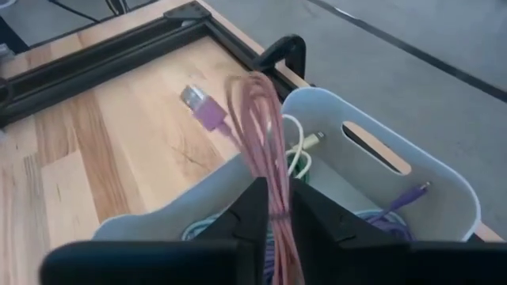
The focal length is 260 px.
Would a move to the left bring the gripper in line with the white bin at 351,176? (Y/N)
N
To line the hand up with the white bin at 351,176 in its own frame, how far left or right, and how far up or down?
right 74 mm; down 52 mm
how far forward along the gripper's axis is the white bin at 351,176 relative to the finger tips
108 mm
